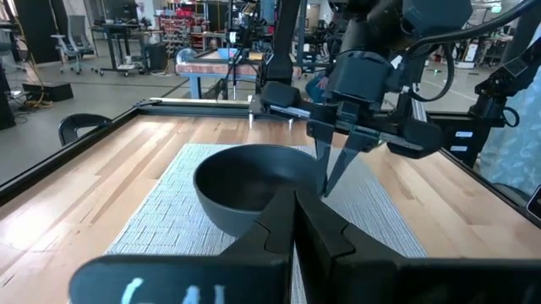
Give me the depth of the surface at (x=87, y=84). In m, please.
About 4.27 metres.
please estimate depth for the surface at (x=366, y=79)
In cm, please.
About 24 centimetres.
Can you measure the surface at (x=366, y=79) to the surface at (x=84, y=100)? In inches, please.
About 172 inches.
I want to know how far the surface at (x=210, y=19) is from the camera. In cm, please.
About 427 centimetres.
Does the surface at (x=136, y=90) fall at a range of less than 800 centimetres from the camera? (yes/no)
Yes.
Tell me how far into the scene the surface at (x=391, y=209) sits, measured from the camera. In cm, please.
About 40 centimetres.
